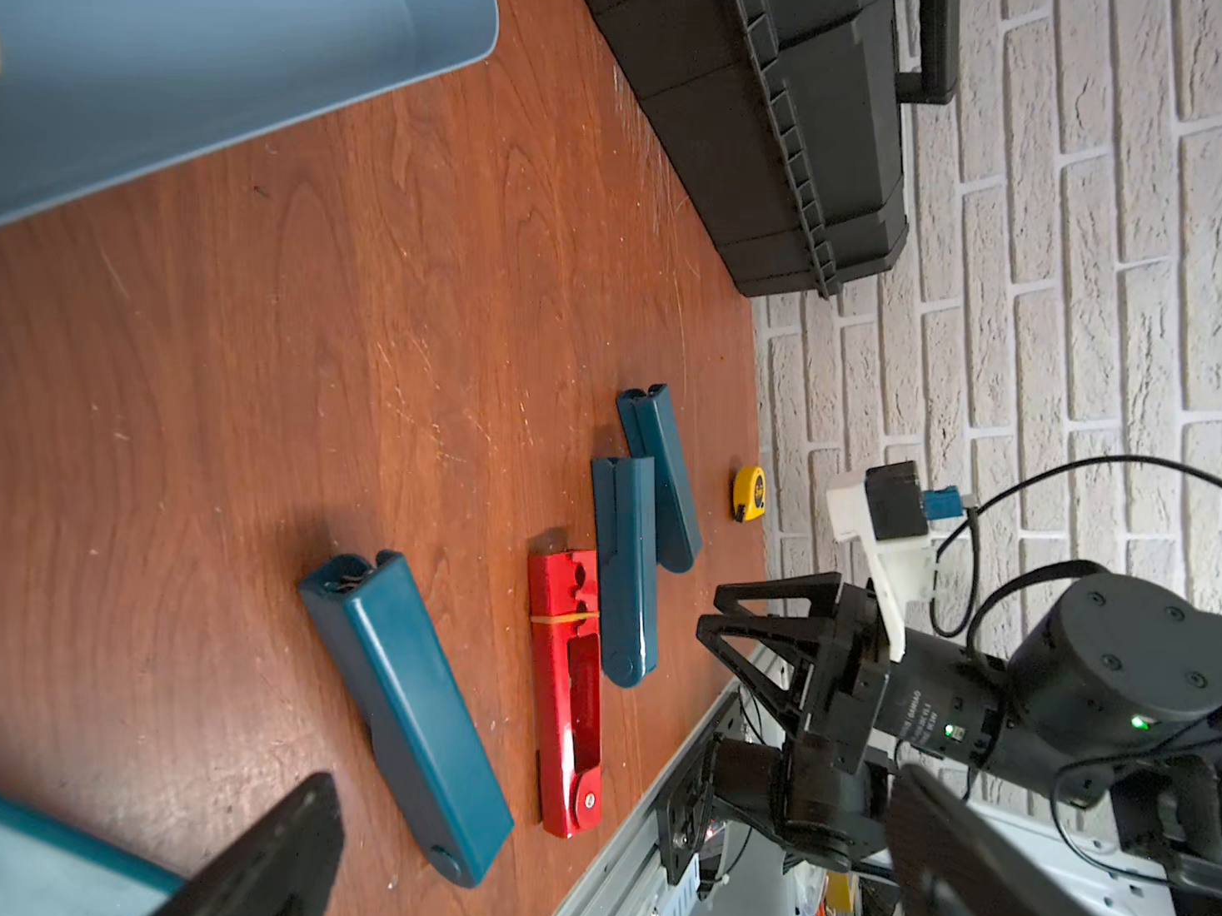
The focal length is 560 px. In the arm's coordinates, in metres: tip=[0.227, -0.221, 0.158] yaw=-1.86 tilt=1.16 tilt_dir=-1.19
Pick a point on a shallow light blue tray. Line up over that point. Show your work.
Shallow light blue tray: at (163, 55)
Spot straight below the gripper: (184, 683)
Offset right in the image ≈ -0.024 m
Offset up in the image ≈ 0.175 m
Image right, in the arm's axes = (cos(yaw), sin(yaw)) = (cos(-1.86), sin(-1.86)) = (-0.285, -0.958)
Image up, in the arm's axes = (-sin(yaw), cos(yaw)) = (0.958, -0.285)
Move = offset right × image right + offset up × image up = -0.024 × (-0.285, -0.958) + 0.175 × (0.958, -0.285) = (0.174, -0.027) m
Target = tip + move = (0.227, -0.221) + (0.174, -0.027) = (0.401, -0.248) m
Distance to move = √(0.174² + (-0.027)²) = 0.176 m
Already lined up (within 0.02 m)? 0.176 ≥ 0.02, so no
